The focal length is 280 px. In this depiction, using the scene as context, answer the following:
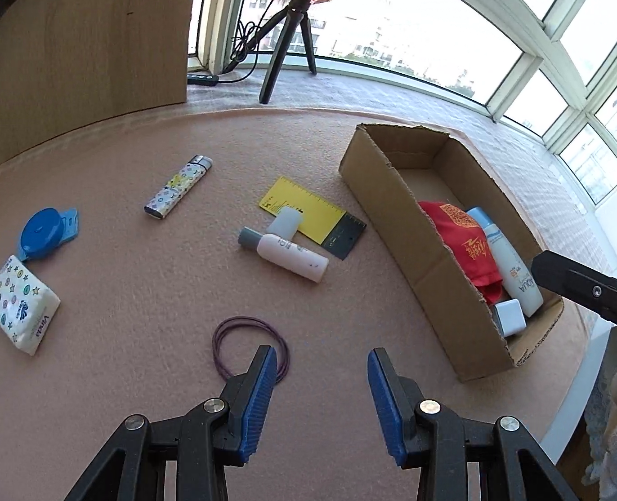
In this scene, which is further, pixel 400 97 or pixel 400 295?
pixel 400 97

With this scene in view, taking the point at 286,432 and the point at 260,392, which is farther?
the point at 286,432

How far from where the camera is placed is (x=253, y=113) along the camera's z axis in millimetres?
332

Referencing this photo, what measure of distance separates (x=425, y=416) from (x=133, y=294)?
0.651ft

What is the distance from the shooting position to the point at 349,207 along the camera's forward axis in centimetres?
27.3

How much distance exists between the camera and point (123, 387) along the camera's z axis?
0.137 meters

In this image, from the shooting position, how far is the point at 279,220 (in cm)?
22.8

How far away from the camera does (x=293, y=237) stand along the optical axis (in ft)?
0.776

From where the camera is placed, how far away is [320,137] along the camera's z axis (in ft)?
1.092

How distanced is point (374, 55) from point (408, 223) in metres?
0.544

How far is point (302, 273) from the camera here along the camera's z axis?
206 mm

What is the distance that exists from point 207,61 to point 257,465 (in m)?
0.551

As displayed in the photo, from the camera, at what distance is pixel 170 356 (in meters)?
0.159

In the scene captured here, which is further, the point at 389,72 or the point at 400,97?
the point at 389,72

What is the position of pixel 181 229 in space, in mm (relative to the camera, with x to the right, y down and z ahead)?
(-106, -20, 214)

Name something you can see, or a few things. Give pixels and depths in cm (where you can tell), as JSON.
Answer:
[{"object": "patterned lighter", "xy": [178, 187], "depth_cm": 22.5}, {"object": "white cap", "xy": [286, 221], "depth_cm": 22.8}, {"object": "small white bottle", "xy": [285, 254], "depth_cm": 20.5}, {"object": "tissue pack", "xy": [22, 304]}, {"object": "purple hair band", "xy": [251, 349]}, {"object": "blue tape measure", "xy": [44, 232]}]

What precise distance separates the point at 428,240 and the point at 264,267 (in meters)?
0.129

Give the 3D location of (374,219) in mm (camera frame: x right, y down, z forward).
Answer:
(62, -31, 259)
